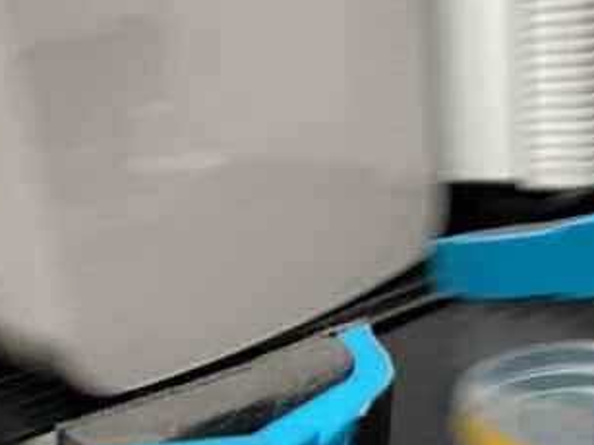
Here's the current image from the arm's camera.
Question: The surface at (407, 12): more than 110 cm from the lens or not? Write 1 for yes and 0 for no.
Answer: 0

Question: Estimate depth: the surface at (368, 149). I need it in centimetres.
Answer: approximately 46.1 cm

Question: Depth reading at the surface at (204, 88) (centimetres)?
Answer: approximately 36.6 cm

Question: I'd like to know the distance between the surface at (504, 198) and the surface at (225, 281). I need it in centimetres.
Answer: approximately 21.9 cm

